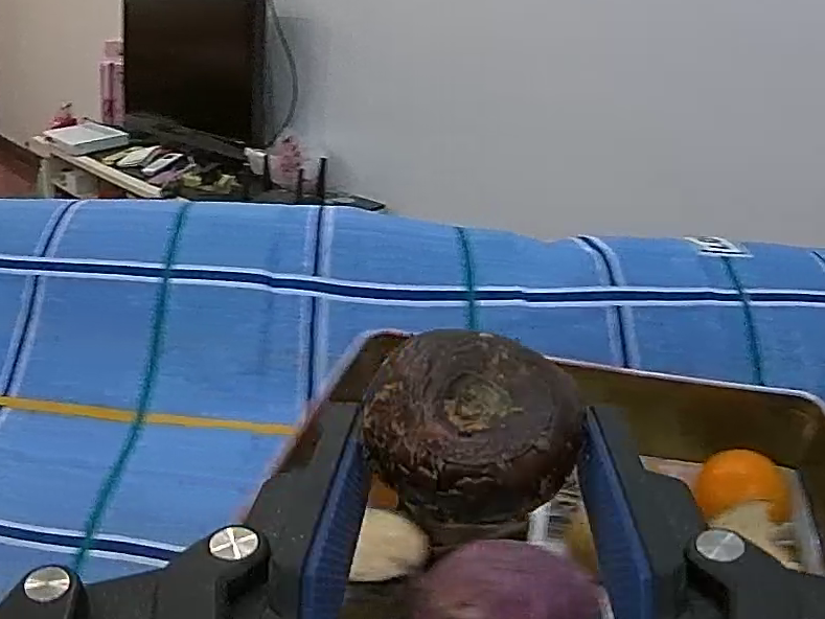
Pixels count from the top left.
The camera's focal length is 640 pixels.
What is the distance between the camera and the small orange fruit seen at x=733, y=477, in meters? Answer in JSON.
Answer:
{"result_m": 0.22}
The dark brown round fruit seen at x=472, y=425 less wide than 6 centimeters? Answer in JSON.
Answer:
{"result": true}
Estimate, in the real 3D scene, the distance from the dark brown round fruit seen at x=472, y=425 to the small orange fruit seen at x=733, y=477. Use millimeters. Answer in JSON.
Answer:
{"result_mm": 160}
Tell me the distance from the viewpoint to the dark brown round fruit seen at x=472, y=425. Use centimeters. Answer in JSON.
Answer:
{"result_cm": 10}
